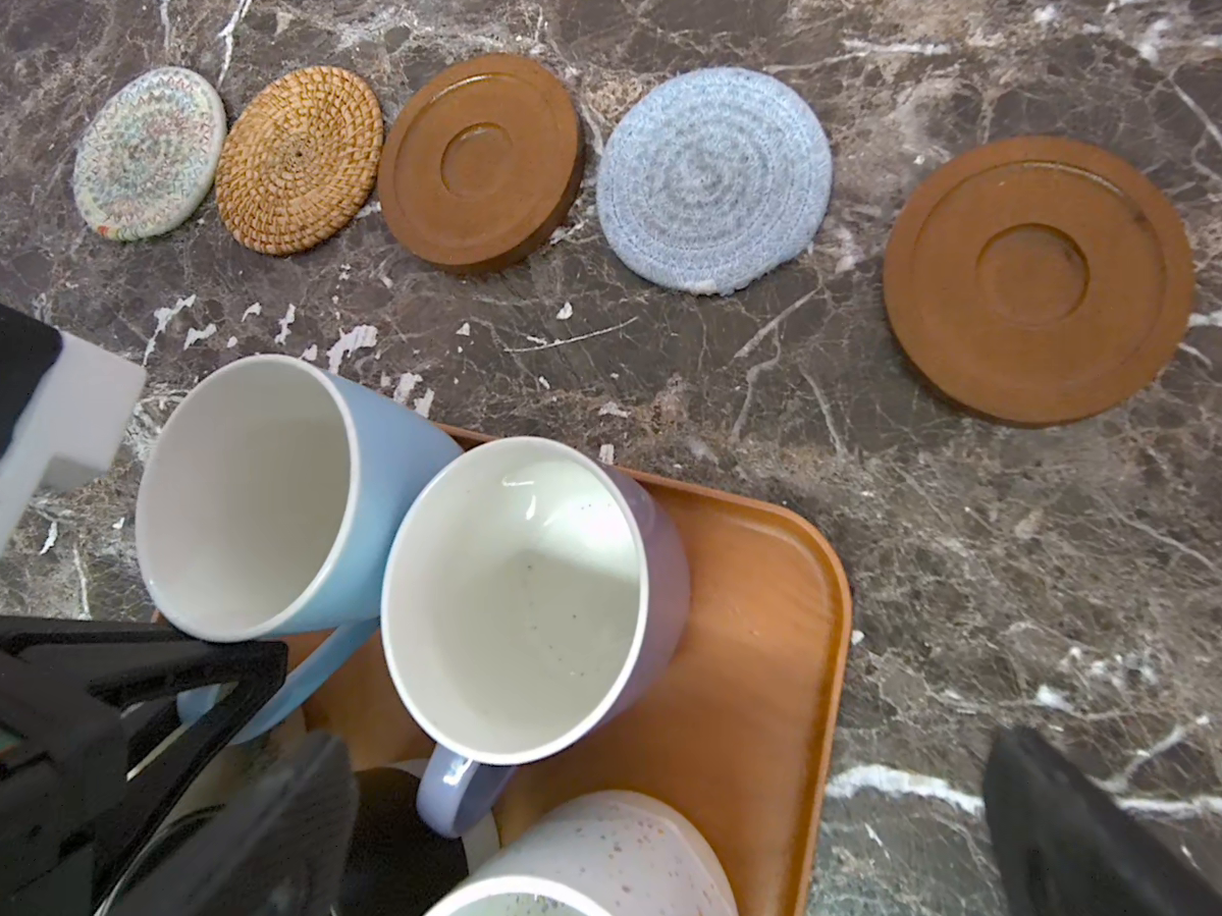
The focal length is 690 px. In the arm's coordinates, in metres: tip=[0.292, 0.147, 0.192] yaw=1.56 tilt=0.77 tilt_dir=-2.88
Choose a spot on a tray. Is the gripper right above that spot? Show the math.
Tray: at (759, 591)
Spot straight below the gripper: (777, 649)
Offset right in the picture ≈ -0.006 m
Offset up in the picture ≈ 0.020 m
Picture right, in the arm's axes = (cos(yaw), sin(yaw)) = (cos(1.56), sin(1.56)) = (0.011, 1.000)
Picture up, in the arm's axes = (-sin(yaw), cos(yaw)) = (-1.000, 0.011)
Move = offset right · picture right + offset up · picture up = -0.006 · (0.011, 1.000) + 0.020 · (-1.000, 0.011) = (-0.020, -0.006) m
Target = tip + move = (0.292, 0.147) + (-0.020, -0.006) = (0.272, 0.141) m
Length of the move = √((-0.020)² + (-0.006)²) = 0.021 m
Lined up (within 0.02 m)? 0.021 ≥ 0.02, so no
